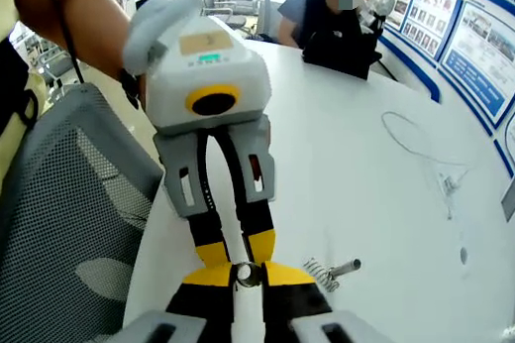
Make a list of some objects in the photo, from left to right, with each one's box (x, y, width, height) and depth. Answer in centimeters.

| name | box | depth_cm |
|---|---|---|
| metal spring | [303, 258, 37, 34] | 21.6 |
| black bag | [303, 31, 69, 48] | 52.0 |

